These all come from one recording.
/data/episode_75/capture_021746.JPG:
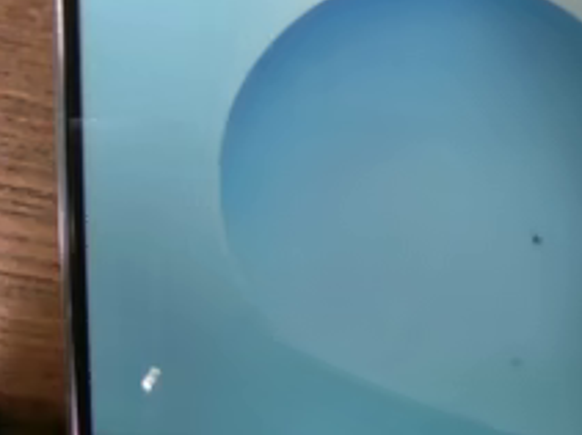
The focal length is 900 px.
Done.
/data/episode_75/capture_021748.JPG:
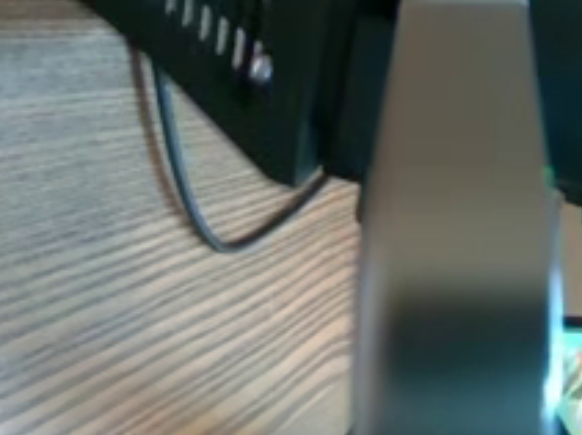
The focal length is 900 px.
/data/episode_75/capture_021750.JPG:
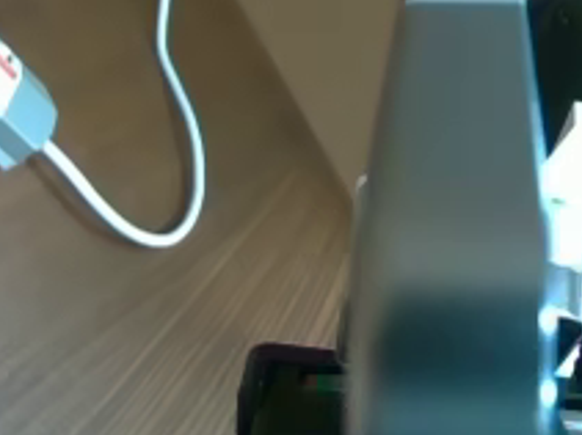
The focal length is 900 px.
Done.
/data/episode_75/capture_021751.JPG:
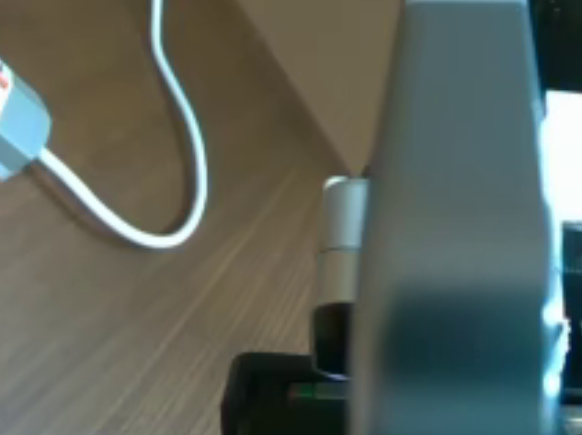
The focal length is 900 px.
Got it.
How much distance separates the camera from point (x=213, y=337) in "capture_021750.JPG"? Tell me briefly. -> From the lens, point (x=213, y=337) in "capture_021750.JPG" is about 654 mm away.
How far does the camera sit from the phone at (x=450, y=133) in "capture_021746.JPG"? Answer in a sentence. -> The distance from the camera to the phone at (x=450, y=133) in "capture_021746.JPG" comes out to 85 mm.
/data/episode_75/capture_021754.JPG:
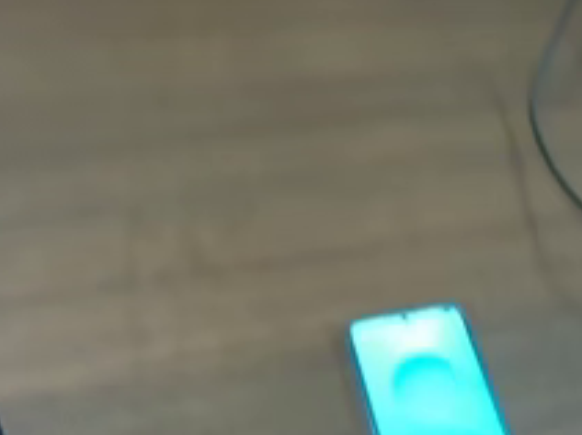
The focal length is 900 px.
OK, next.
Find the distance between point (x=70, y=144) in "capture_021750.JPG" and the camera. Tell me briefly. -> Point (x=70, y=144) in "capture_021750.JPG" appears at a camera distance of 602 mm.
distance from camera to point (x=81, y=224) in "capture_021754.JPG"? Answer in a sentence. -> The picture puts point (x=81, y=224) in "capture_021754.JPG" at a depth of 532 mm.
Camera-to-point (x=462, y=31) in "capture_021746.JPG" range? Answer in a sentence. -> The range from the camera to point (x=462, y=31) in "capture_021746.JPG" is 81 mm.
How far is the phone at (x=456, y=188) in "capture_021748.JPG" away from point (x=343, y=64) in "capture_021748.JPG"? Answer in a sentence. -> The straight-line distance between the phone at (x=456, y=188) in "capture_021748.JPG" and point (x=343, y=64) in "capture_021748.JPG" is 122 mm.
